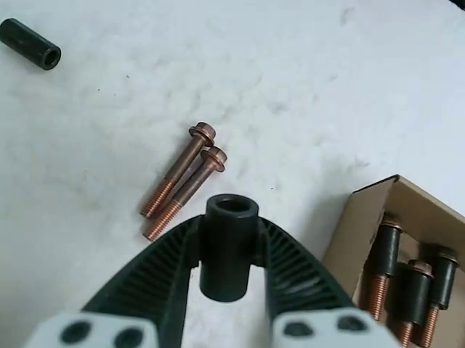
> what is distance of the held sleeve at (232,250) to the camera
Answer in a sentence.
Looking through the camera, the held sleeve at (232,250) is about 12.0 centimeters away.
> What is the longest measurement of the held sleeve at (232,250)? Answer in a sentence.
The length of the held sleeve at (232,250) is about 4.2 centimeters.
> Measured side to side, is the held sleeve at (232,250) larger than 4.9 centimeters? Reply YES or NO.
NO
